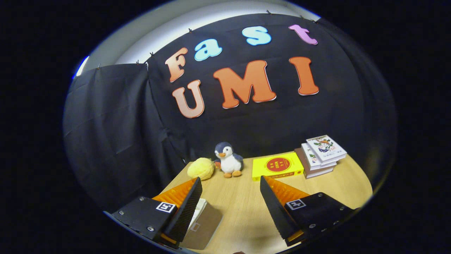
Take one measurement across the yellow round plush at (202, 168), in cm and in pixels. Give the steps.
Actual size ~ 14.6 cm
Endpoints: (189, 165), (214, 171)
Size in pixels = sqrt((214 - 189)**2 + (171 - 165)**2) = 26 px
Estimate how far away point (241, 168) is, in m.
0.620
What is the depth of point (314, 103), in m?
0.553
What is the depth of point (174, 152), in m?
1.061
